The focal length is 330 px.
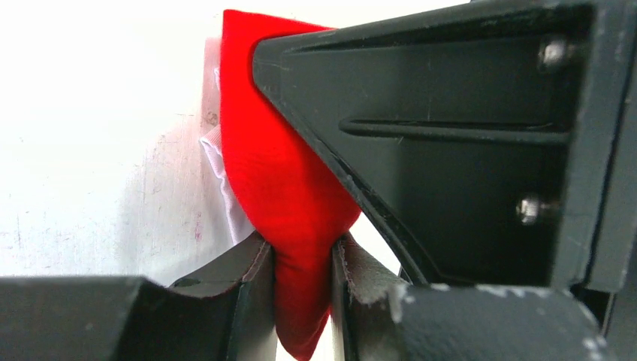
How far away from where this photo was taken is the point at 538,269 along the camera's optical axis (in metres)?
0.065

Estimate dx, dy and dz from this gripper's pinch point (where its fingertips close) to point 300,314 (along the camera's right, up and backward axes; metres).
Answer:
(-0.001, -0.028, 0.038)

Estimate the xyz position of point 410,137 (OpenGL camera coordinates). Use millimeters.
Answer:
(22, 11, -76)

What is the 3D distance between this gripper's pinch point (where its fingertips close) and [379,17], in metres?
0.110

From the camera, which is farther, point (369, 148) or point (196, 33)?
point (196, 33)

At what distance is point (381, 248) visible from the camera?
24.6cm

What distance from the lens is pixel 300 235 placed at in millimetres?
100

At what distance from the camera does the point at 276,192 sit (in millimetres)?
97

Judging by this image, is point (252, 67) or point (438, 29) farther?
point (252, 67)

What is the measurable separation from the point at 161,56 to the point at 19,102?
37mm

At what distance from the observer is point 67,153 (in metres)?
0.087

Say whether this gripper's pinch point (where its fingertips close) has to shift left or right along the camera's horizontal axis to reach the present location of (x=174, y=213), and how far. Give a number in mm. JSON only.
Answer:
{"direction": "left", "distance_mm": 45}

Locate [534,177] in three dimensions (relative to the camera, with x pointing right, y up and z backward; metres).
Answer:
(0.044, 0.002, -0.065)

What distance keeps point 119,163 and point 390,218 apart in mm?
81

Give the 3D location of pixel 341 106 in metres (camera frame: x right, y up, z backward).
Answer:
(0.006, 0.020, -0.082)

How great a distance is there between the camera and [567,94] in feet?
0.183

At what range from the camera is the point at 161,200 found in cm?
11.0

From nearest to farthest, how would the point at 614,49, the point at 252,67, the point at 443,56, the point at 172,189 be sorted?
1. the point at 614,49
2. the point at 443,56
3. the point at 252,67
4. the point at 172,189

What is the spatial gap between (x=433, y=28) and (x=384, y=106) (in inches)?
0.77

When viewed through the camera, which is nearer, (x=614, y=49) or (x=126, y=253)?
(x=614, y=49)

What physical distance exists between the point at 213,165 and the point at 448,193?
0.083 meters

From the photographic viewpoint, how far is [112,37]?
0.286 feet

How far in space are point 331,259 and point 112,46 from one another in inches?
3.57

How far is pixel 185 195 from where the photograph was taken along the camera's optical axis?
0.381ft

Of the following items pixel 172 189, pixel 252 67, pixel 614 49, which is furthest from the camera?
pixel 172 189

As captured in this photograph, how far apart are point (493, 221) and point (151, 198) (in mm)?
101

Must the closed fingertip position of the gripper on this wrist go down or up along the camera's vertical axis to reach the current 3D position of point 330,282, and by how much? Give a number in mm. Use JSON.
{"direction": "down", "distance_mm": 18}
